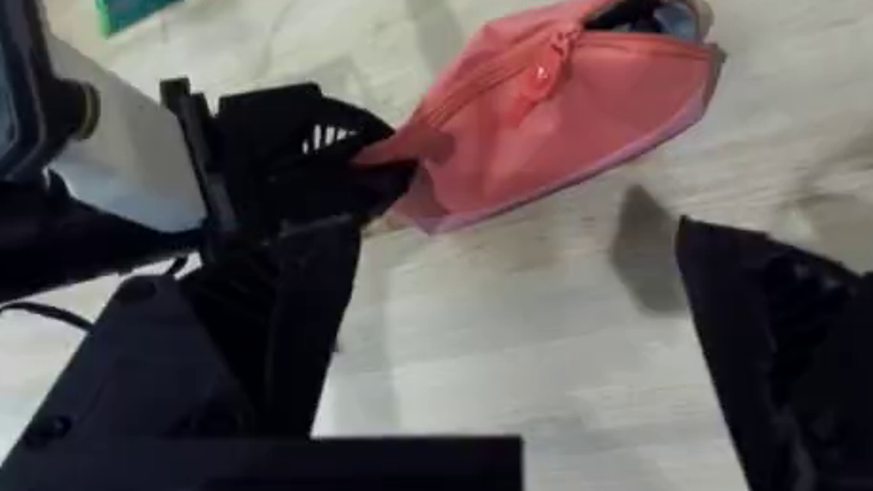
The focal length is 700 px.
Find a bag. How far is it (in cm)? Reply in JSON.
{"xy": [577, 80], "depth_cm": 35.8}
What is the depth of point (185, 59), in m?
0.59
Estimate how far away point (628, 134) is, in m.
0.38
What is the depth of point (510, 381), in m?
0.45
